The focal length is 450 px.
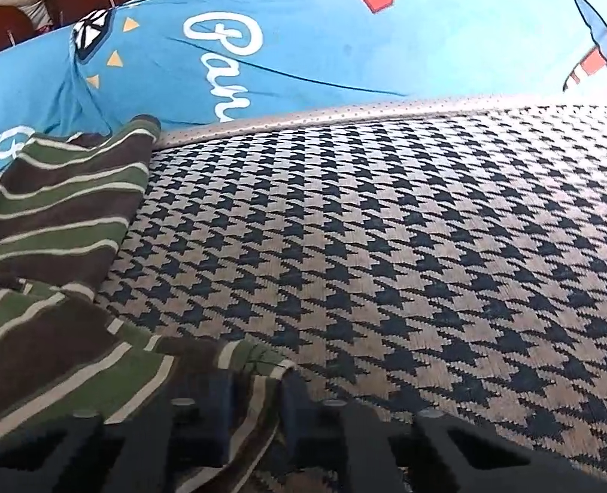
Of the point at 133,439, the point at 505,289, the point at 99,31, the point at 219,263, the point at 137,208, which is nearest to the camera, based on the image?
the point at 133,439

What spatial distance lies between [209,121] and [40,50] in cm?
24.9

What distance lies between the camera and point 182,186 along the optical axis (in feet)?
1.150

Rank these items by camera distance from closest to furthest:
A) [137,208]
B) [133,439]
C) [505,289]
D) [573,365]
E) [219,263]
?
[133,439], [573,365], [505,289], [219,263], [137,208]

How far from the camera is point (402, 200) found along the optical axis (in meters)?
0.291

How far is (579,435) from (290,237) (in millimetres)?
191

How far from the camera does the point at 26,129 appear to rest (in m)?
0.471

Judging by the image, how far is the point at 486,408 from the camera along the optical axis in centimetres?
14.9

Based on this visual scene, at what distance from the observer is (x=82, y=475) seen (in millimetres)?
65

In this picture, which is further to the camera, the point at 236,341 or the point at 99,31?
the point at 99,31

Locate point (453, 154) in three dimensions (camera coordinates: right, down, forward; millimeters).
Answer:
(123, -75, 345)

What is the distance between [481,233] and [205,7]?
0.389 meters

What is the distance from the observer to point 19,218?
0.326m

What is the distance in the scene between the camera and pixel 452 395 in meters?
0.157

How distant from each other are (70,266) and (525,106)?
470mm

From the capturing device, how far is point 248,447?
0.125 meters

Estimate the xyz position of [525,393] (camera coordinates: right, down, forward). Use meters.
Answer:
(0.088, 0.055, 0.151)

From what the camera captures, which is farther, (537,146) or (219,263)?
(537,146)

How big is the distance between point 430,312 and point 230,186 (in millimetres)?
194

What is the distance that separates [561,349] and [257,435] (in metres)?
0.133

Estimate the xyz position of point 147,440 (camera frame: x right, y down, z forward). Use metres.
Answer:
(-0.029, 0.037, 0.075)

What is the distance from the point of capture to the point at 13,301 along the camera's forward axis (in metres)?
0.206

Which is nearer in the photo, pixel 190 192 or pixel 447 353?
pixel 447 353
